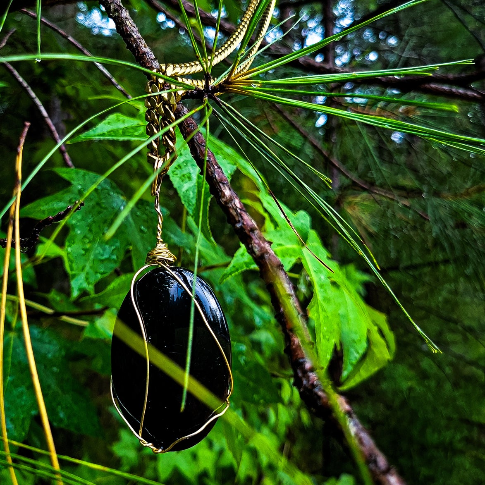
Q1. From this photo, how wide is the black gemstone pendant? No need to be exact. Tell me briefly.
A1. Just about 30 mm.

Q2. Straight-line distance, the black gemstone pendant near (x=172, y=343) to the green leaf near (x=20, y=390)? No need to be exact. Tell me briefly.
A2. Roughly 96 mm in a straight line.

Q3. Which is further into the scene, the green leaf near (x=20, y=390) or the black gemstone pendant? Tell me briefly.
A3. That's the green leaf.

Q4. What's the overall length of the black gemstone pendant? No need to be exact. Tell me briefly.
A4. Roughly 46 mm at its longest.

